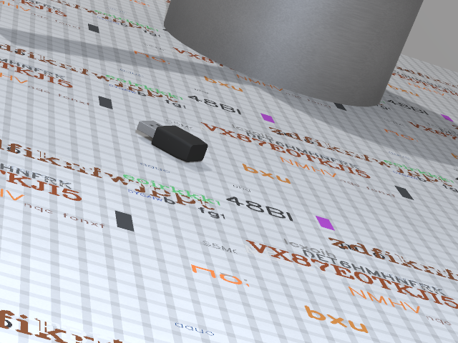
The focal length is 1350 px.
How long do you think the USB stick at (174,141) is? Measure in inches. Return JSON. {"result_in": 1.4}
